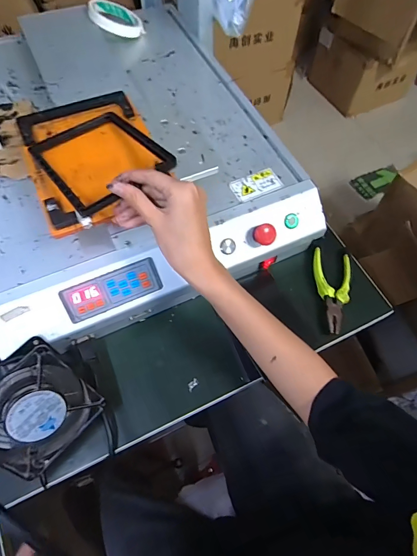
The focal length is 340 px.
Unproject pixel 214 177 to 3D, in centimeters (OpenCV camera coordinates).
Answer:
(0.9, -14.3, 49.3)

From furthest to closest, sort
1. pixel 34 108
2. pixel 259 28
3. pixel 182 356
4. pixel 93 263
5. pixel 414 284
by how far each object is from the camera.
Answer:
1. pixel 259 28
2. pixel 414 284
3. pixel 34 108
4. pixel 182 356
5. pixel 93 263

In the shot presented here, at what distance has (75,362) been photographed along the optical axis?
1.522ft

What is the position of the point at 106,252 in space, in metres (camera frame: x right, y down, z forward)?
(-0.125, -0.031, 0.427)

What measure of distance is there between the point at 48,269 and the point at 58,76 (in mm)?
324

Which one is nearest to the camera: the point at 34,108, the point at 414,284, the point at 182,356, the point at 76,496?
the point at 182,356

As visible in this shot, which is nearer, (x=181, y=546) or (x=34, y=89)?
(x=181, y=546)

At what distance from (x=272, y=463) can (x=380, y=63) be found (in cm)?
191.8

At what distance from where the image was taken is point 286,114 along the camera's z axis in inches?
73.74

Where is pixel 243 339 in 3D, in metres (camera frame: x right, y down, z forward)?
(0.040, 0.071, 0.384)

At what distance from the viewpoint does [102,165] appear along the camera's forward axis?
42.8 cm

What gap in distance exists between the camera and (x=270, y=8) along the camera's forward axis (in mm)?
1377

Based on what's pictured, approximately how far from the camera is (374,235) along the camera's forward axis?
1106 millimetres

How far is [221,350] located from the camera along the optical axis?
48.8 centimetres

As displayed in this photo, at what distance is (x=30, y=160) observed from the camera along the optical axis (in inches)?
16.85

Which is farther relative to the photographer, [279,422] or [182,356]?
[279,422]

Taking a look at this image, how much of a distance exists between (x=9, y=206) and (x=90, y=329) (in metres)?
0.20

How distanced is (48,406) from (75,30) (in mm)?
594

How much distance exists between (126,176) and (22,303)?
193mm

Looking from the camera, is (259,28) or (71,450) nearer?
(71,450)

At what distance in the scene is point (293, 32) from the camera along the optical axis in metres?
1.47

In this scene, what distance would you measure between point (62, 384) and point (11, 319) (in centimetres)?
10.6

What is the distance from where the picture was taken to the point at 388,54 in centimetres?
162.4
